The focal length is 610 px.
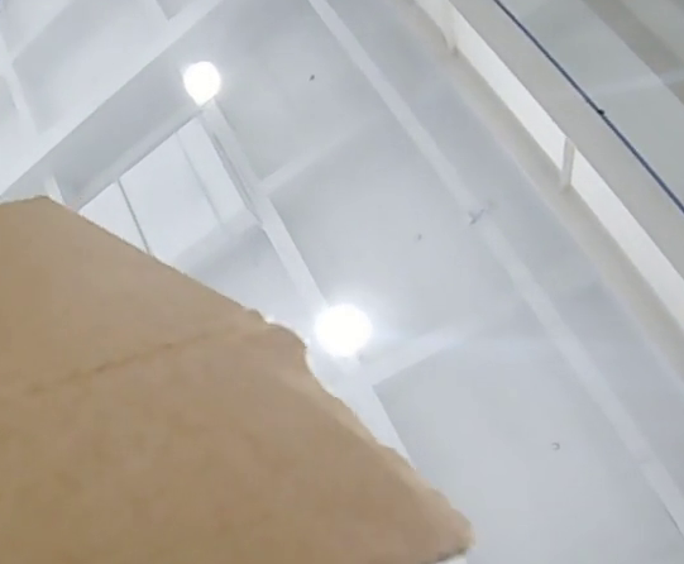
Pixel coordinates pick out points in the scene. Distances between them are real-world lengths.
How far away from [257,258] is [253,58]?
7.030ft

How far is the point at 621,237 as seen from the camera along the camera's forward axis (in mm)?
4975

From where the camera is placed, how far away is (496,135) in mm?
5887

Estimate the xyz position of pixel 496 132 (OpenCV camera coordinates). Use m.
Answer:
(1.191, -1.174, 5.842)

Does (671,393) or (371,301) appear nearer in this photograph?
(671,393)

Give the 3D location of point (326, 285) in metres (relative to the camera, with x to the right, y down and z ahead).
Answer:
(-0.143, 0.030, 6.216)

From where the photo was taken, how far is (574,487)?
5.194m

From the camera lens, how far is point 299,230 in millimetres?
6434

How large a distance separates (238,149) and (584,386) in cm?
393.7

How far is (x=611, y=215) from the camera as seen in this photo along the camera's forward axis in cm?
498.6

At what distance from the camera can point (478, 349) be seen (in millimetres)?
5682

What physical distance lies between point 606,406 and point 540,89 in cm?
236.3

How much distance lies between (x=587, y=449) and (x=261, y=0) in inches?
211.67

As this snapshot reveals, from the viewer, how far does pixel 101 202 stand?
6978 millimetres

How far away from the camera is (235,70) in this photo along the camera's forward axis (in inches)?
275.46

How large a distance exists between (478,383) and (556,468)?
35.38 inches

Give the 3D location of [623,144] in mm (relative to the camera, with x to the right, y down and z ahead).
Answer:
(1778, -850, 4845)

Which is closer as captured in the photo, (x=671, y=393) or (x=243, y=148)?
(x=671, y=393)

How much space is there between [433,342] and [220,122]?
10.615 feet

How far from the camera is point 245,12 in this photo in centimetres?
707.6
